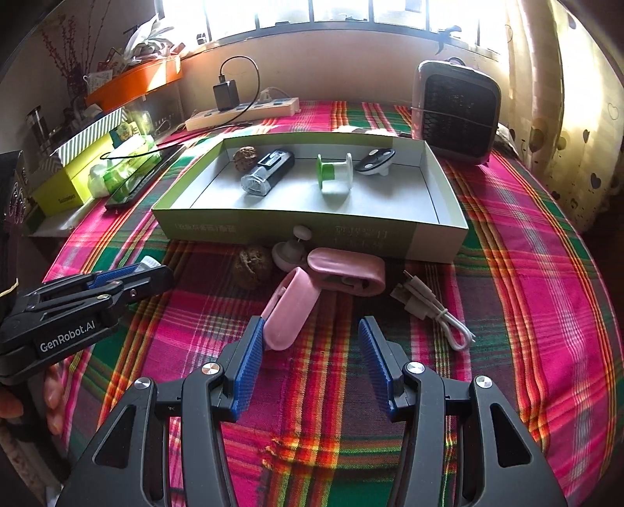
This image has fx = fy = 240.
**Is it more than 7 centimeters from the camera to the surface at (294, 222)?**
yes

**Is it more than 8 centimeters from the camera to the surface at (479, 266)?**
yes

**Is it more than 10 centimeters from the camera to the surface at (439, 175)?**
yes

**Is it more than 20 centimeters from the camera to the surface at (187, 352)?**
no

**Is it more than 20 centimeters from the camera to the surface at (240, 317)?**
no

